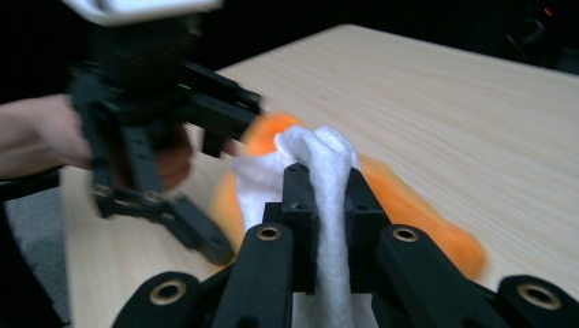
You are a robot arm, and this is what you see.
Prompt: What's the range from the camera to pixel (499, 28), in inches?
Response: 51.2 inches

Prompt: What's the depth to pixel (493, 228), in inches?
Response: 9.1 inches

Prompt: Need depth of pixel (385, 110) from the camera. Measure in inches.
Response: 15.0 inches

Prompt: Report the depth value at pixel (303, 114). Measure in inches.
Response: 15.7 inches

